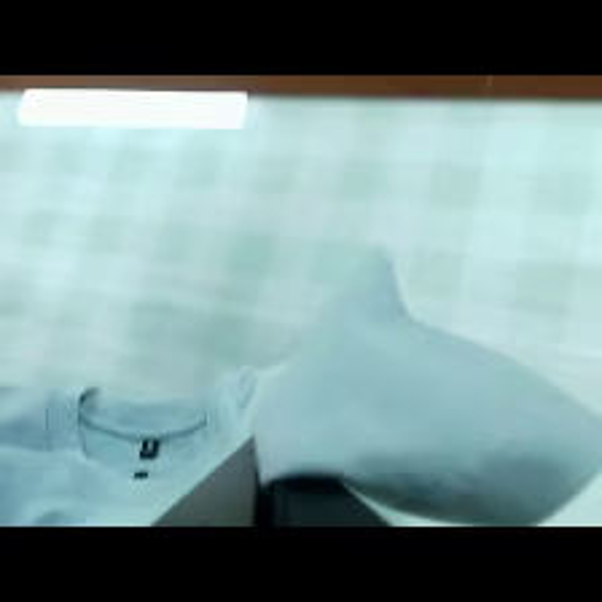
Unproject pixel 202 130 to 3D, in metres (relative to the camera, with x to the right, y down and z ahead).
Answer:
(-0.055, -0.192, 0.579)

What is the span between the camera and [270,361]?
48.9cm

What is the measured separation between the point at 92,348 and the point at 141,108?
0.246 m

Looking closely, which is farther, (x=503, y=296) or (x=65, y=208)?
(x=65, y=208)

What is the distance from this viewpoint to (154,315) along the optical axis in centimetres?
53.7

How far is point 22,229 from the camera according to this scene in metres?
0.615

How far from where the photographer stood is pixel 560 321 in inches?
16.86

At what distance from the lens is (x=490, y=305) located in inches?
17.58

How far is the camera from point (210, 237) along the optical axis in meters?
0.540

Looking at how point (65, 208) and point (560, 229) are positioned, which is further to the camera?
point (65, 208)

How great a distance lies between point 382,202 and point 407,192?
20 millimetres

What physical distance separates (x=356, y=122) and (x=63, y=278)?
0.302m

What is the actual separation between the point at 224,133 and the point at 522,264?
0.289 meters

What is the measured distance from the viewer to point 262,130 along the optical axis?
0.557m

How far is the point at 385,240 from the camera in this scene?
487 mm

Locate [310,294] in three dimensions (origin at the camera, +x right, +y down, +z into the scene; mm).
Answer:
(39, -33, 494)

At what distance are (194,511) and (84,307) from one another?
45.5cm

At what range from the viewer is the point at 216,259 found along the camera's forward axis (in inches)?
20.94

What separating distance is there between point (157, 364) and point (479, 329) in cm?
26.0

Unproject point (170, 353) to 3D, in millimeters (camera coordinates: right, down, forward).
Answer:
(-76, 16, 520)
